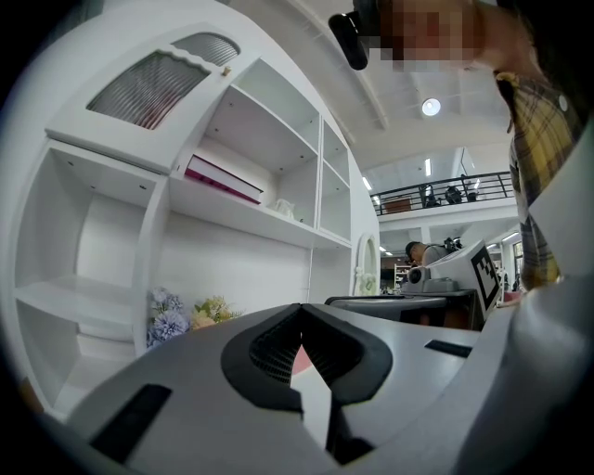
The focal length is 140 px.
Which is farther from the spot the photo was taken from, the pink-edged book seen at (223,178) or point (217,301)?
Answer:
Point (217,301).
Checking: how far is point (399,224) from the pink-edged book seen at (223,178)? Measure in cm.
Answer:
405.8 centimeters.
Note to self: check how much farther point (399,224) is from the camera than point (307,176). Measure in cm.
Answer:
266.8 centimeters.
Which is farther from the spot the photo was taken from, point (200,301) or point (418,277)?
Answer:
Point (200,301).
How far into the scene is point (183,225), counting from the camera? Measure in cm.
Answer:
36.4 centimeters.
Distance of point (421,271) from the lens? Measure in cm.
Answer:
13.4 centimeters.
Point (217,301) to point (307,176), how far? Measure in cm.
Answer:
53.2 centimeters.
